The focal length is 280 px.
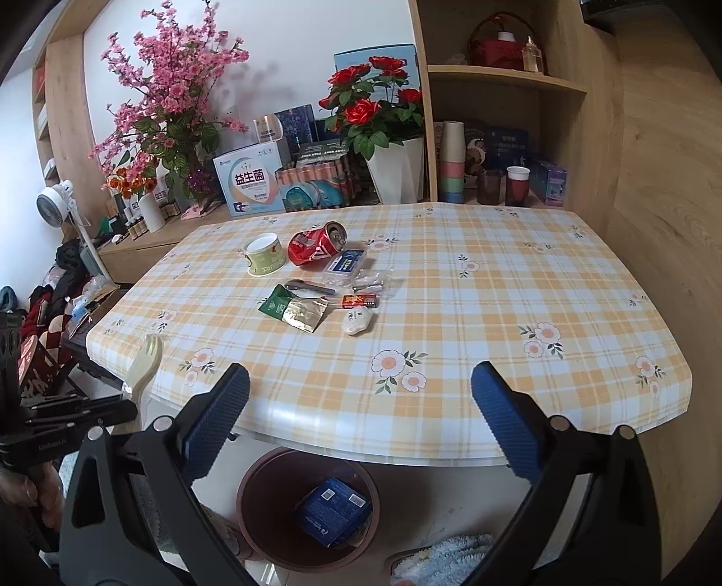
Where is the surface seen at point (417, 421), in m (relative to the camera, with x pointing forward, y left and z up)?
(0.250, -0.055, -0.132)

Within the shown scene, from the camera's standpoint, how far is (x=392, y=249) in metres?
0.513

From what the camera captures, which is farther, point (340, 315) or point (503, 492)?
point (503, 492)

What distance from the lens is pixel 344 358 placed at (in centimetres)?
32.8

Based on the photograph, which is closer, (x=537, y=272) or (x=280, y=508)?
(x=537, y=272)

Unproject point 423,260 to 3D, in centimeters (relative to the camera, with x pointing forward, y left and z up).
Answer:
(47.0, -10.7, 4.9)

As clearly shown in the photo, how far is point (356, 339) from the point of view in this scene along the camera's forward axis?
0.351 m

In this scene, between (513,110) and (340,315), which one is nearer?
(340,315)

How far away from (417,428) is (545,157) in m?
0.946

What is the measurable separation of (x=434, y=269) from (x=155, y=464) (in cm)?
44.2

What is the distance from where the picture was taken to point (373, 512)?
33.9cm

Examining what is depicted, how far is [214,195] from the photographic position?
1.070 meters

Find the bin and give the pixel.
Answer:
[253, 519]

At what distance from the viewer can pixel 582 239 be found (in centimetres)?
46.6

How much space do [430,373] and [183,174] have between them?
1288 millimetres

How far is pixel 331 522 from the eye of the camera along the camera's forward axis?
44.7 cm

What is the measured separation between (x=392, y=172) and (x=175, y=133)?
91.1cm

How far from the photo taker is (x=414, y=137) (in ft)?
2.024
